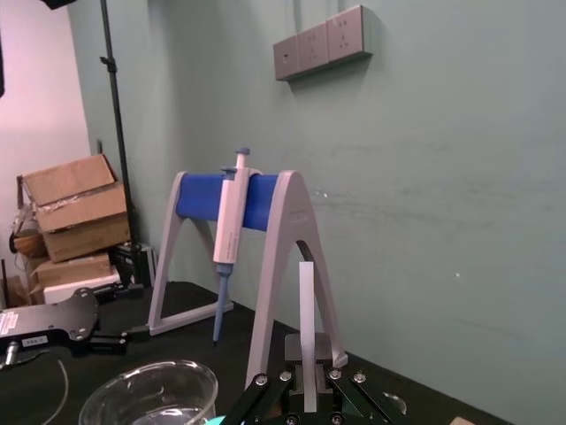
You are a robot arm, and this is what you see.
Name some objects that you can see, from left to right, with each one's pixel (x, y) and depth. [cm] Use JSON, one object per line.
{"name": "cardboard box", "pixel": [49, 274], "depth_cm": 155.4}
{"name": "white foam box", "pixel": [53, 294], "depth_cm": 150.8}
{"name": "cardboard box", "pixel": [80, 206], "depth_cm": 160.8}
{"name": "clear glass beaker", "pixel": [177, 392], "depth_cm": 29.7}
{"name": "pipette", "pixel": [235, 181], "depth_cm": 42.6}
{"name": "wall power socket", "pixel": [349, 34], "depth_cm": 68.6}

